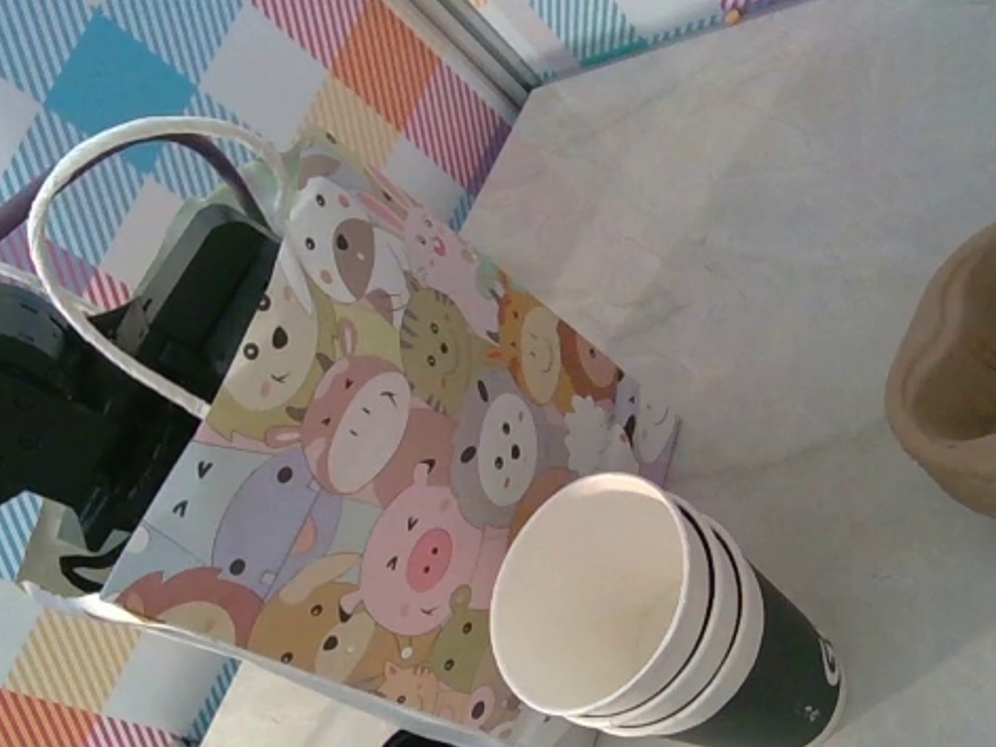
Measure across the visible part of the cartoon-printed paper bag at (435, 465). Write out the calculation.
Real span ≈ 20.1 cm
Opposite edges: (335, 697), (514, 284)
Span in pixels = √((514 − 335)² + (697 − 284)²) = 450 px
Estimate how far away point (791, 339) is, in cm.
45.3
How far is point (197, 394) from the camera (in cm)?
30.5
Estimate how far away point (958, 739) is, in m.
0.316
